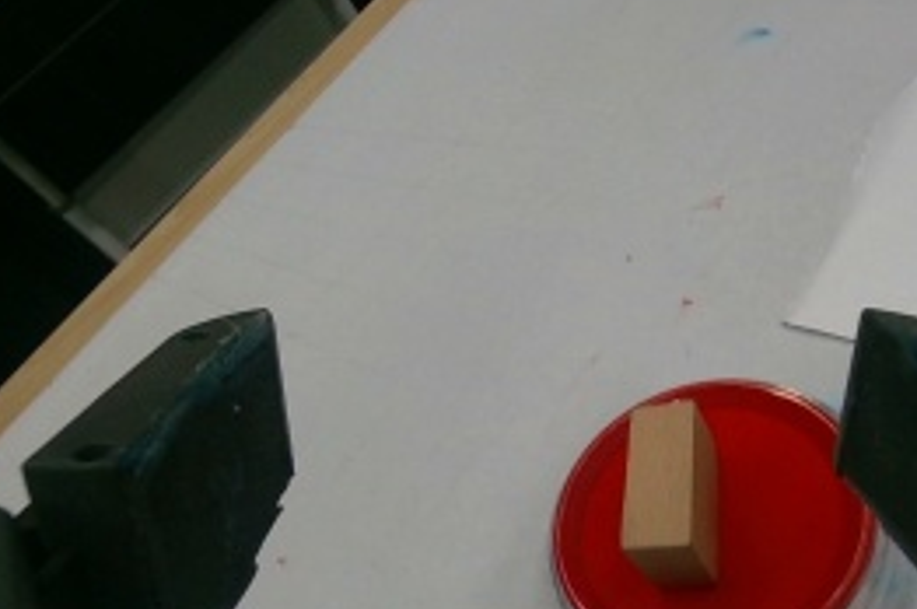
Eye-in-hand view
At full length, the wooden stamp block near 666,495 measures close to 4 centimeters.
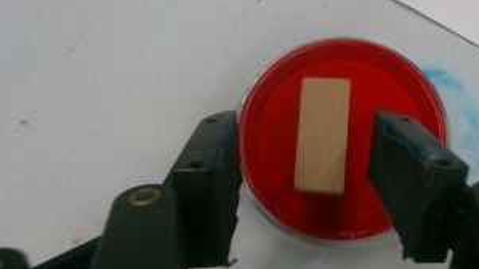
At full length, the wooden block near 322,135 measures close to 3 centimeters.
